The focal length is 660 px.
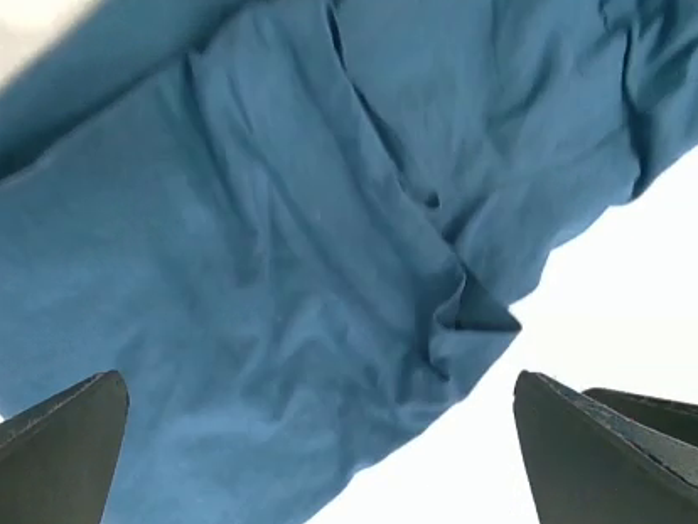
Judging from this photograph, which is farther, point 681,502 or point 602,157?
point 602,157

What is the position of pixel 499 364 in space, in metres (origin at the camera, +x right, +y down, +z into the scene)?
(0.083, 0.057, 0.363)

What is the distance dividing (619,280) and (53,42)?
0.318 meters

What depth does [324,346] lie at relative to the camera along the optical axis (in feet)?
0.933

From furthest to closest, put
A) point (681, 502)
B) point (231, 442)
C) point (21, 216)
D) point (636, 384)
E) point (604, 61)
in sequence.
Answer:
1. point (636, 384)
2. point (604, 61)
3. point (231, 442)
4. point (21, 216)
5. point (681, 502)

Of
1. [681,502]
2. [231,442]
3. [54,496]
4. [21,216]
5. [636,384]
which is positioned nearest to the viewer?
[681,502]

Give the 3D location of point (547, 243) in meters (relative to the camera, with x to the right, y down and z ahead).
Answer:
(0.096, -0.009, 0.326)

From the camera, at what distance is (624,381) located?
1.351 ft

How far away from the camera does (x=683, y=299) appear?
420 millimetres

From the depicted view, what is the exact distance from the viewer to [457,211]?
30.5cm

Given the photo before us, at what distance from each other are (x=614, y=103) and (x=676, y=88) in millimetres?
32

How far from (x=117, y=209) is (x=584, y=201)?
22.0 cm

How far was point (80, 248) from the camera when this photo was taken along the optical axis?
0.795 ft

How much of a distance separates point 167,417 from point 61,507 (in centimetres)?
15.1

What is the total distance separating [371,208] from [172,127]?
88mm

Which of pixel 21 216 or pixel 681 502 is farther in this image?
pixel 21 216

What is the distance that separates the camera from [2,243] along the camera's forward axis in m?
0.230

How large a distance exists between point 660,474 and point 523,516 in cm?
34.1

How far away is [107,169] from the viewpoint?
248 mm

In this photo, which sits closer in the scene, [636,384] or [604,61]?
[604,61]

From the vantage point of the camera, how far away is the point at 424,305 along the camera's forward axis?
0.296 metres

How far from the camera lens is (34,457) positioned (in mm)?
100

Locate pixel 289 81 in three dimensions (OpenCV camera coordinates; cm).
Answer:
(-2.4, -7.2, 27.1)
